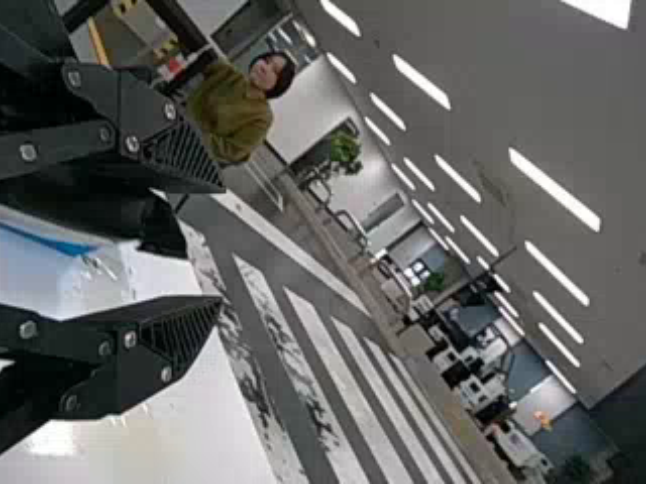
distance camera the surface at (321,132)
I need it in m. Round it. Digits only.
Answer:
7.3
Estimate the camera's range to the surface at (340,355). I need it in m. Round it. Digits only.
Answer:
4.0
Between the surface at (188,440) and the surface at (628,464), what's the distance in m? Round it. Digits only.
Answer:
1.3
